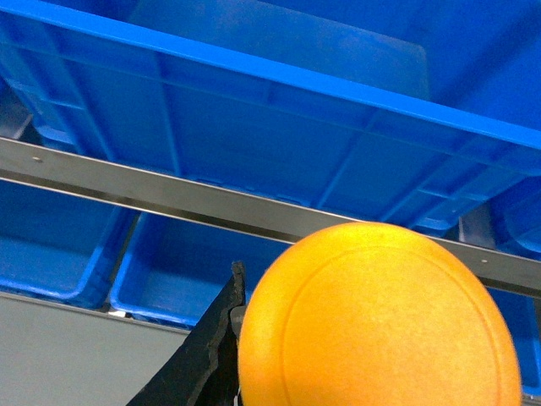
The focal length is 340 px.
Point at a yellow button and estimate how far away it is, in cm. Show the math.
Location: (380, 321)
Endpoints: (245, 313), (500, 313)
Size in the image = 500 - 245 = 255 px
Actual size ≈ 5.1 cm
Depth = focal length * actual size / size in the image = 340 * 5.1 / 255 = 6.8 cm
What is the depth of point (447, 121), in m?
0.206
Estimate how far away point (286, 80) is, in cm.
19.2
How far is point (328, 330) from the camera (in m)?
0.066
